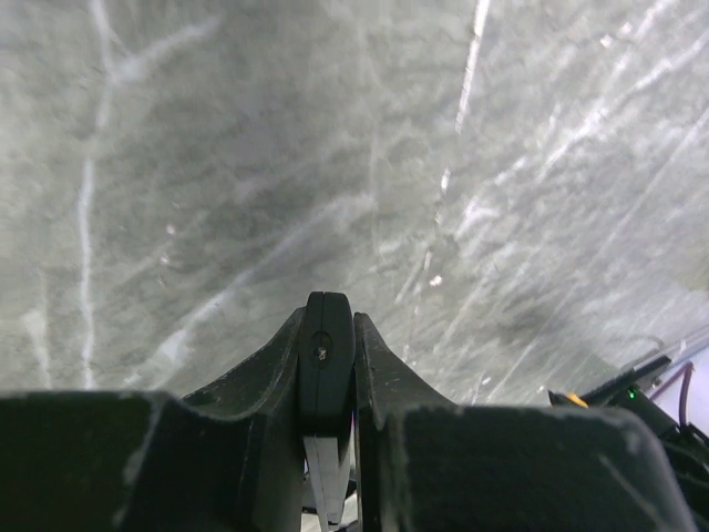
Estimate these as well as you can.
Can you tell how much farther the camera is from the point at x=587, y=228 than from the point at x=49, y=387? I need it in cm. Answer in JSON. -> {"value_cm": 11.5}
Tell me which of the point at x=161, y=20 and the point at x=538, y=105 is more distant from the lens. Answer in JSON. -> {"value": "point at x=538, y=105"}
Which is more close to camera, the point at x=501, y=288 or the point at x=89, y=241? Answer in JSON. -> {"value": "point at x=89, y=241"}
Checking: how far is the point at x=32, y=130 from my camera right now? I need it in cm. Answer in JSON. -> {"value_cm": 9.9}
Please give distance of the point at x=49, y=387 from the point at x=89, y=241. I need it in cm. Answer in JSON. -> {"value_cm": 5.8}
